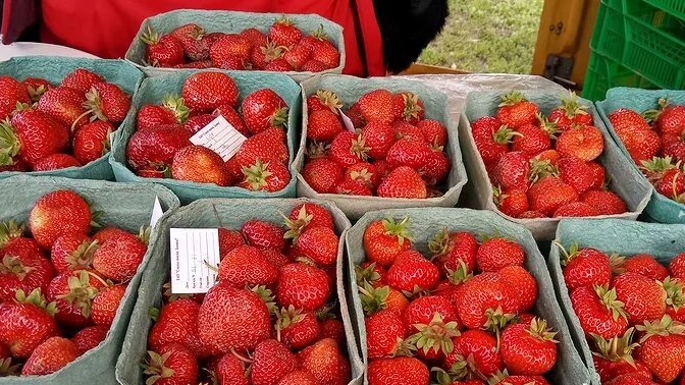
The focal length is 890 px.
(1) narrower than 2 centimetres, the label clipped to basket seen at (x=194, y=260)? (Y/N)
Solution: N
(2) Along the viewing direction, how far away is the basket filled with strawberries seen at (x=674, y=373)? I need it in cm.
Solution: Approx. 53 centimetres
